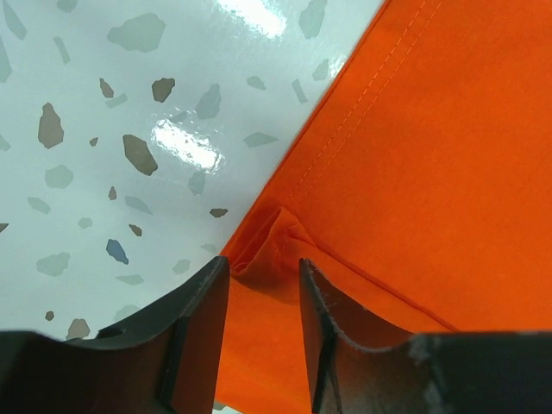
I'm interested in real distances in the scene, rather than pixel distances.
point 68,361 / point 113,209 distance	145 millimeters
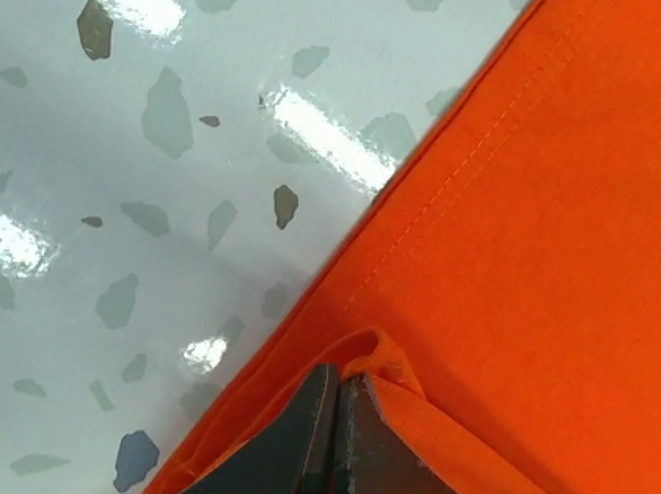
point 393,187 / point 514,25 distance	60 millimeters
